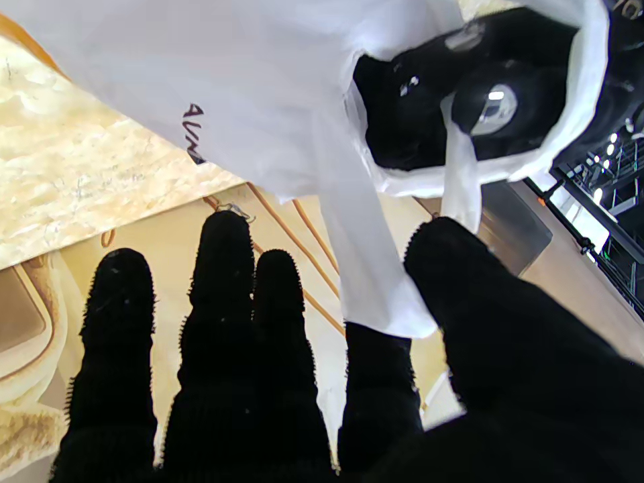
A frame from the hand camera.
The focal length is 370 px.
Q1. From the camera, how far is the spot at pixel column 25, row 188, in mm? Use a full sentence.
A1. The distance between the lens and the spot at pixel column 25, row 188 is 311 mm.

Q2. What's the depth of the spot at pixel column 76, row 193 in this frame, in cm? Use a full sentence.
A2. In camera coordinates, the spot at pixel column 76, row 193 has a depth of 36.1 cm.

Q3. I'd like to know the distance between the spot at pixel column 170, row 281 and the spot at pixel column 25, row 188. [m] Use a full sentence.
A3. The actual distance between the spot at pixel column 170, row 281 and the spot at pixel column 25, row 188 is close to 0.197 m.

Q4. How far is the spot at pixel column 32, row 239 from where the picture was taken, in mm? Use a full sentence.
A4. The spot at pixel column 32, row 239 has a depth from the camera of 374 mm.

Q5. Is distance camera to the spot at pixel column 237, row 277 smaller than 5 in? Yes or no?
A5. yes

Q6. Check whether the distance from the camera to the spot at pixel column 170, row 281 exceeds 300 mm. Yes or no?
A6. yes

